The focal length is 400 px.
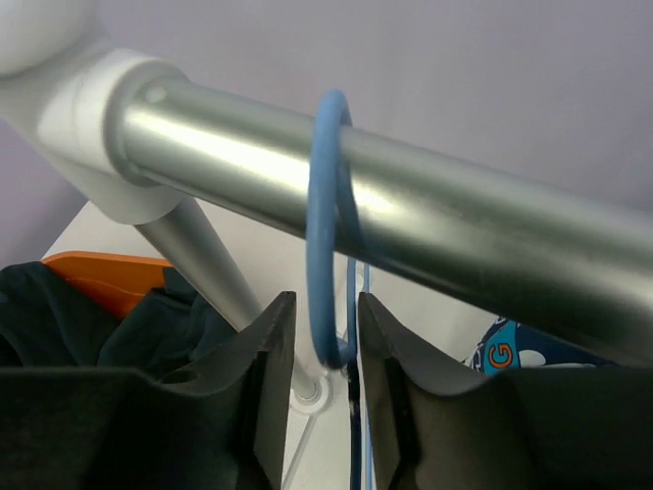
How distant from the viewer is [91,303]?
0.53 meters

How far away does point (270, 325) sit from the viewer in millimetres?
106

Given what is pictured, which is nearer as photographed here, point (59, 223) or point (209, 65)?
point (209, 65)

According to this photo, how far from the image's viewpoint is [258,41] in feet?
1.50

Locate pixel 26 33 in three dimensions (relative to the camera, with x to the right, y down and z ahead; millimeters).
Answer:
(-46, -33, 60)

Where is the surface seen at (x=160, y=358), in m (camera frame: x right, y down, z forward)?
(-0.217, 0.140, 0.508)

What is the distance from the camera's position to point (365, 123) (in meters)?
0.50

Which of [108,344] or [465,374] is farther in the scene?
[108,344]

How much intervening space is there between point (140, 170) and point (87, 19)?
26mm

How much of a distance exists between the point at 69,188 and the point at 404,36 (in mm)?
682

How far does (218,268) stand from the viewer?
154mm

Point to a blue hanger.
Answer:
(329, 256)

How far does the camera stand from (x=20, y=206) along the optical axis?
0.68m

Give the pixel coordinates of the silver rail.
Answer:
[439, 218]

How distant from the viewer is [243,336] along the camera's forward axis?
10.0 centimetres

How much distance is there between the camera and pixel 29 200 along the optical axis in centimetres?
68.7

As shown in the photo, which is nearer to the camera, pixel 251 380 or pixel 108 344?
pixel 251 380

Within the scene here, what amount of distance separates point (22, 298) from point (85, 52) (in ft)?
1.72

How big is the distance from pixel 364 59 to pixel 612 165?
279mm
